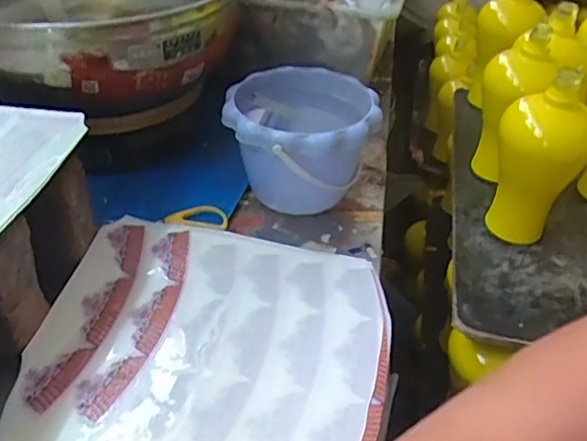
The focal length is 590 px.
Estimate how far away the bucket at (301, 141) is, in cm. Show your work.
Edge pixels: (221, 121), (382, 121)
Real size ≈ 17.3 cm
Apparent size = 382 − 221 = 161 px
Depth = focal length × real size / apparent size = 590 × 17.3 / 161 = 63.4 cm
